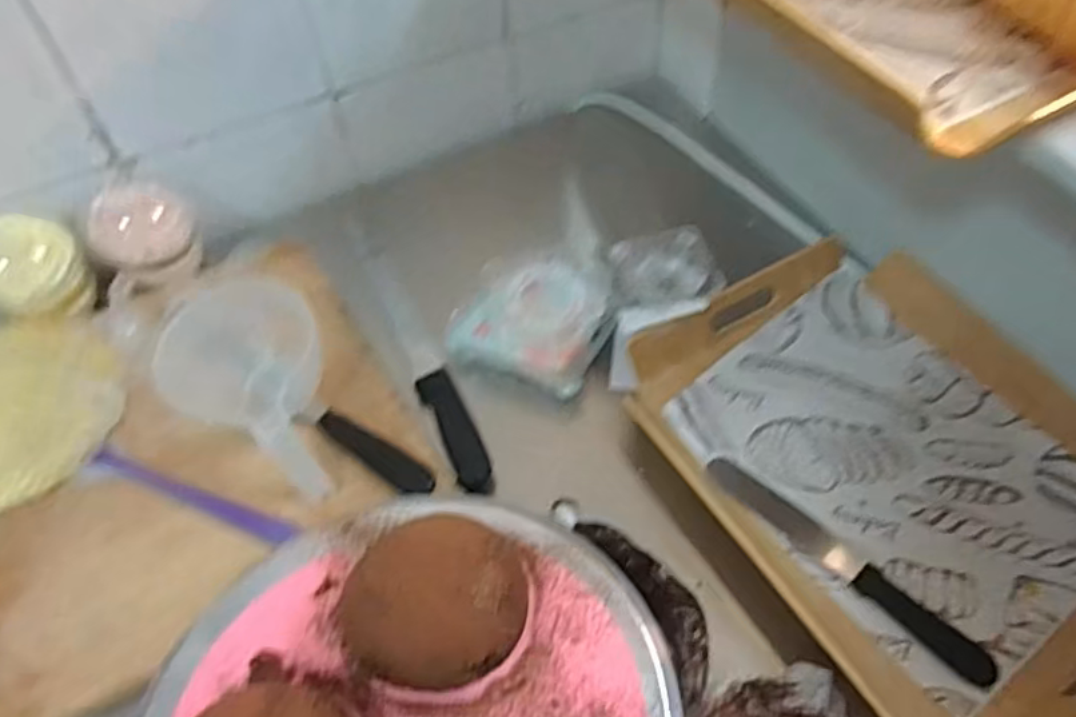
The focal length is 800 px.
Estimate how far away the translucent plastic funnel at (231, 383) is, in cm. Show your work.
Edges: (296, 288), (296, 489)
Real size ≈ 16.2 cm
Size in the image = 489 − 288 = 201 px
Distance from the camera = focal length × real size / size in the image = 800 × 16.2 / 201 = 64.5 cm
